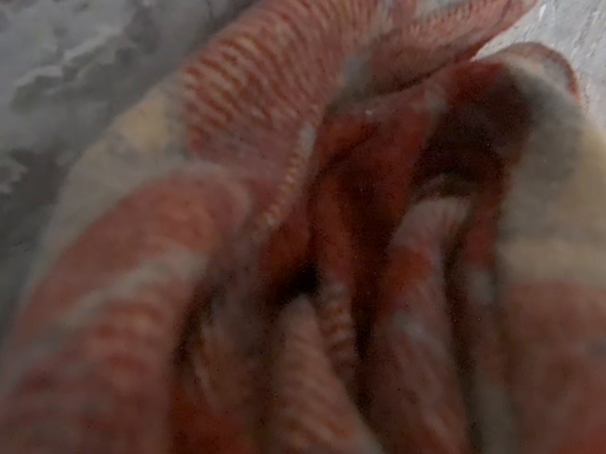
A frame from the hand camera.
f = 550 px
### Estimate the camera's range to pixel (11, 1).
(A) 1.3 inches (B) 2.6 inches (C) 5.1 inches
(B)

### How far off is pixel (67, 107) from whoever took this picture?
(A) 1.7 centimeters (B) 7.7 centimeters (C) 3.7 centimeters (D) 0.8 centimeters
(B)

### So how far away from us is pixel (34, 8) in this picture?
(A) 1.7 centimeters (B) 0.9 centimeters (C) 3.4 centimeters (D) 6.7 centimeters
(D)

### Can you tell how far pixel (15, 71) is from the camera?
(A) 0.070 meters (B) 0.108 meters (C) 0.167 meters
(A)

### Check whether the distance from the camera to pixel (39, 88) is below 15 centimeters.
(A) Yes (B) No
(A)

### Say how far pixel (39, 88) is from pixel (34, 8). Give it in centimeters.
1.0 centimeters

